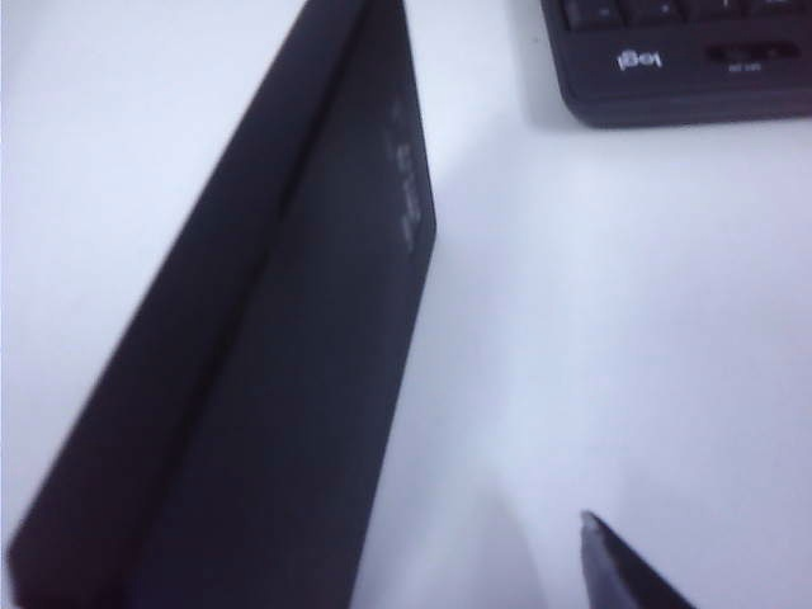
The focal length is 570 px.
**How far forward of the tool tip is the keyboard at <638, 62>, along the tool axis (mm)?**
132 millimeters

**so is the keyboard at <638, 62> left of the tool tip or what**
nope

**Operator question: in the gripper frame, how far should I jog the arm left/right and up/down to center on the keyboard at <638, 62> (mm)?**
right 78 millimeters, up 58 millimeters

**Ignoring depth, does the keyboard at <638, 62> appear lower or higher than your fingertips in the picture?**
higher

